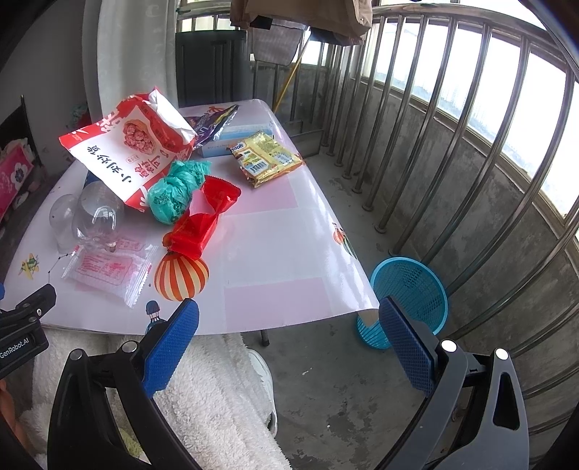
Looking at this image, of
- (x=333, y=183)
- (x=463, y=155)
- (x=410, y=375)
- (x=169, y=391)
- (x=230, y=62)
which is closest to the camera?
(x=410, y=375)

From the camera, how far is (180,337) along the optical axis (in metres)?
0.083

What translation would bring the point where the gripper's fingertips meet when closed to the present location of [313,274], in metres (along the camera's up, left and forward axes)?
(-0.004, -0.026, 0.102)

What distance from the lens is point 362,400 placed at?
48.2cm

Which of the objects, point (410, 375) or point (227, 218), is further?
point (227, 218)

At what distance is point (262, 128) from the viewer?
385 millimetres

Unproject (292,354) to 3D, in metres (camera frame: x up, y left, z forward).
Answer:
(-0.338, -0.015, 0.573)

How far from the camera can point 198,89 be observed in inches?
31.27

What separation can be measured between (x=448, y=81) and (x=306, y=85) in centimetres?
114.5

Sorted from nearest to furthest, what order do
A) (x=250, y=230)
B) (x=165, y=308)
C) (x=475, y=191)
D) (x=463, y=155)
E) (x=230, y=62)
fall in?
(x=165, y=308), (x=250, y=230), (x=475, y=191), (x=463, y=155), (x=230, y=62)

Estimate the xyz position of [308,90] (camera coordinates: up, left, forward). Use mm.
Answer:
(1094, -159, 1427)

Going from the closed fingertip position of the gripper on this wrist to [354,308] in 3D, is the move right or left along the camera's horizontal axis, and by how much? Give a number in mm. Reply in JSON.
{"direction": "right", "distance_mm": 63}

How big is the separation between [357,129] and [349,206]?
1.444 ft

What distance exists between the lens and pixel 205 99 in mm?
836

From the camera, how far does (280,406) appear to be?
1.514 ft

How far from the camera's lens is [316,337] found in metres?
0.618

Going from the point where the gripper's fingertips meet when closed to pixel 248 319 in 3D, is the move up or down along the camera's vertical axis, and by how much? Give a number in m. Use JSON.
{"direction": "down", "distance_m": 0.039}

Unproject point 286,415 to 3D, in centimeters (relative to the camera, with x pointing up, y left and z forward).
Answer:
(-46.9, 0.3, 44.5)

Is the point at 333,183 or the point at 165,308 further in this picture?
the point at 333,183

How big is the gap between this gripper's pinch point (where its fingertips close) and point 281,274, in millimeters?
101

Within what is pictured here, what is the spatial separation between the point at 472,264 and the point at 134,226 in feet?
2.496

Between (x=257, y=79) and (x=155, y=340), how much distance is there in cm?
169.9

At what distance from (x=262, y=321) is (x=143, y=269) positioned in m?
0.147

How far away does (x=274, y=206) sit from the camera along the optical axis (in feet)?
0.984

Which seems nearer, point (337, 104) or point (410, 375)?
point (410, 375)

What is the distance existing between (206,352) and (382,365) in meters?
0.599

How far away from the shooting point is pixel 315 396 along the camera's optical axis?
48.9 cm
